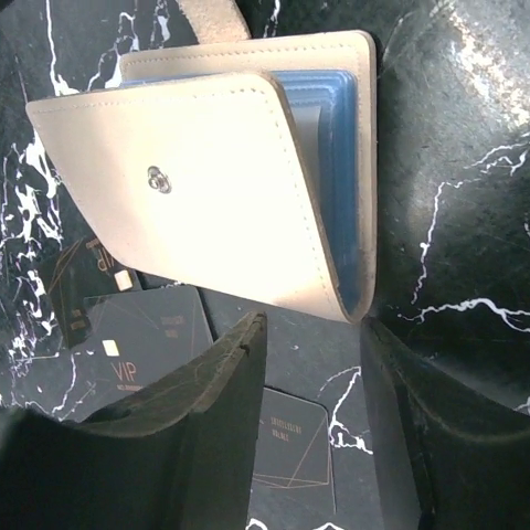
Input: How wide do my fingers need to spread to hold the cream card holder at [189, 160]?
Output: 7.6 cm
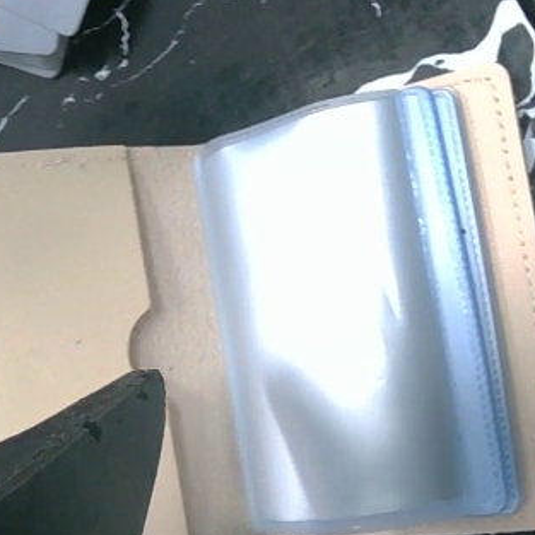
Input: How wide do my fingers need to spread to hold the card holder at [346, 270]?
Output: 6.4 cm
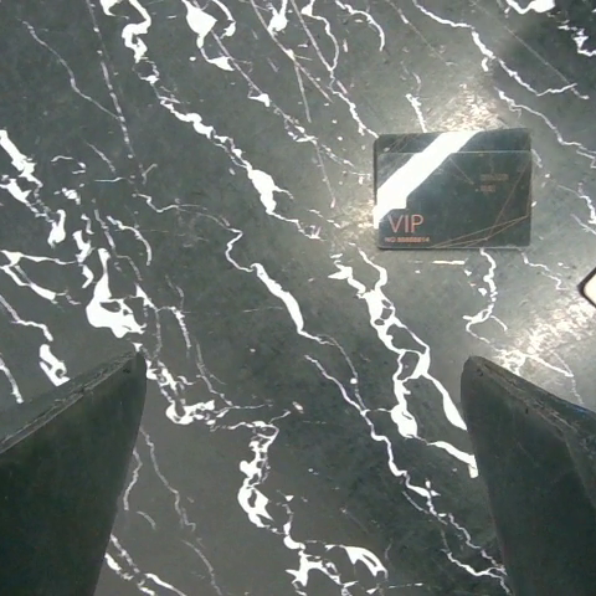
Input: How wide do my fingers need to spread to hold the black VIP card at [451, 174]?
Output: 8.6 cm
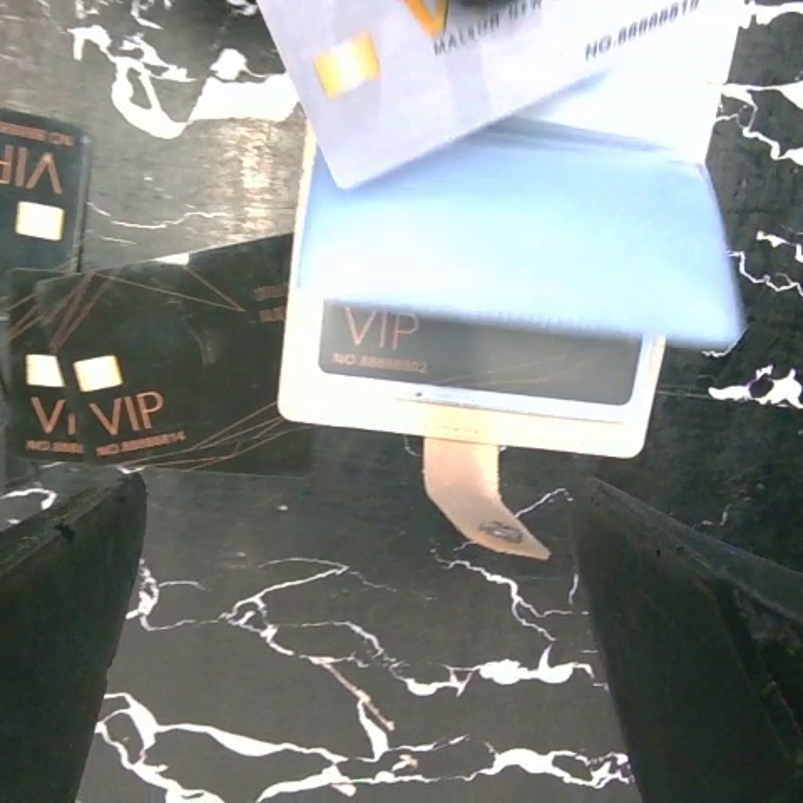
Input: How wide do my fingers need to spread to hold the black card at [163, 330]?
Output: 6.0 cm
